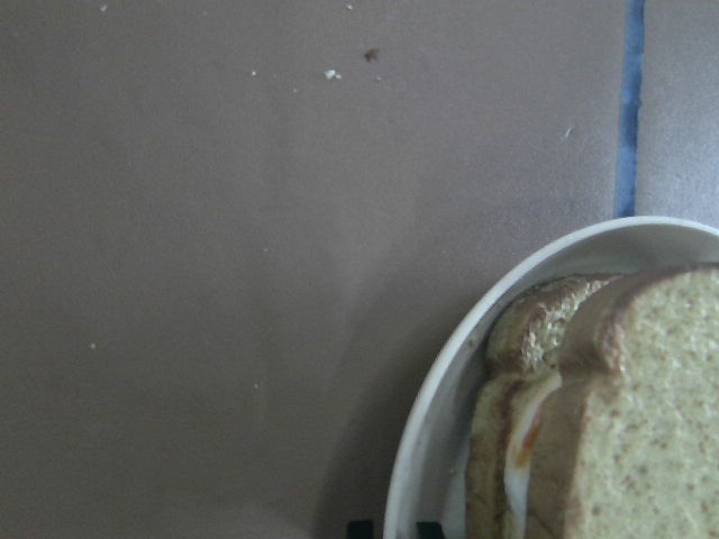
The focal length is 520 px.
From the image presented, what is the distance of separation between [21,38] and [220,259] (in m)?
0.081

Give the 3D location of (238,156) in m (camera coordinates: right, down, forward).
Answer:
(-0.037, -0.035, 0.159)

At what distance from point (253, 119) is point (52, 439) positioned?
10.7 cm

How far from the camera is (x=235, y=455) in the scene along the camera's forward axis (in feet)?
0.510

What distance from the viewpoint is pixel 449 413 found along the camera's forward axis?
0.503 feet

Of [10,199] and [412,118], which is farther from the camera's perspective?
[412,118]

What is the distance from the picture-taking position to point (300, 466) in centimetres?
16.1

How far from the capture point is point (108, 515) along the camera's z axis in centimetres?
14.5

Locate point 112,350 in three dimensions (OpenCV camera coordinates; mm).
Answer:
(-69, 22, 147)

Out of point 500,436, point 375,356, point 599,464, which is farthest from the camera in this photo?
point 375,356

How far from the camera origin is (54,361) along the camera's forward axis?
0.142 m

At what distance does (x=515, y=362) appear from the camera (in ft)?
0.448

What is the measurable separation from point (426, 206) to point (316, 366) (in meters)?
0.065

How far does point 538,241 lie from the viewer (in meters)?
0.192

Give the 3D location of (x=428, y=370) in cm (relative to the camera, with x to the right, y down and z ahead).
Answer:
(2.3, 3.3, 17.6)

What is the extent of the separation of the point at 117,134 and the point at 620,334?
5.56 inches

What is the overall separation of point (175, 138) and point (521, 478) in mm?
131

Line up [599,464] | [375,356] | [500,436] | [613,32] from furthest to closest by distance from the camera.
[613,32] > [375,356] > [500,436] > [599,464]

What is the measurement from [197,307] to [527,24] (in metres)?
0.156

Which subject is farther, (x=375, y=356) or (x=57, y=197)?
(x=375, y=356)

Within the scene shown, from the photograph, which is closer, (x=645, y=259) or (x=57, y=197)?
(x=57, y=197)

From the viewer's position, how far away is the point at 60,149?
14.4 centimetres

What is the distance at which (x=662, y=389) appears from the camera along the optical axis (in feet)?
0.381
